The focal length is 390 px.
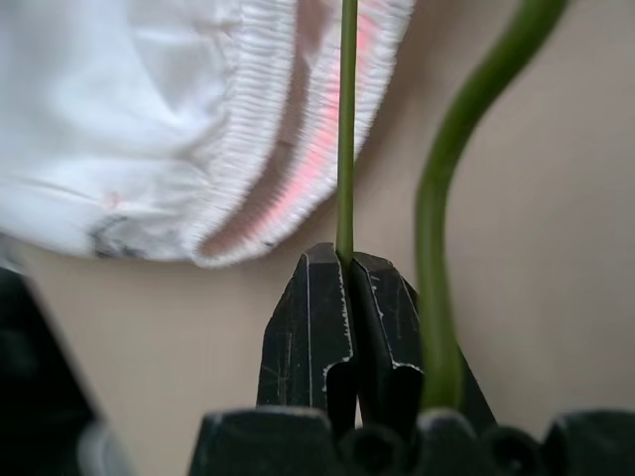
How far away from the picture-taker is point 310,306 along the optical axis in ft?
0.214

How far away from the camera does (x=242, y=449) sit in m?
0.048

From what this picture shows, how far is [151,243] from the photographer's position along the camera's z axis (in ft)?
0.604

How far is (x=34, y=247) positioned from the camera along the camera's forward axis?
0.722ft

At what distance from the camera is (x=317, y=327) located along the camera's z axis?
6.2 centimetres

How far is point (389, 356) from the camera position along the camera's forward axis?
0.059m

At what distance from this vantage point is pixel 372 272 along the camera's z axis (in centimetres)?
7.3

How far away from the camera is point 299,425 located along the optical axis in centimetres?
5.1

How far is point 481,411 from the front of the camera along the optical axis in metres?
0.057
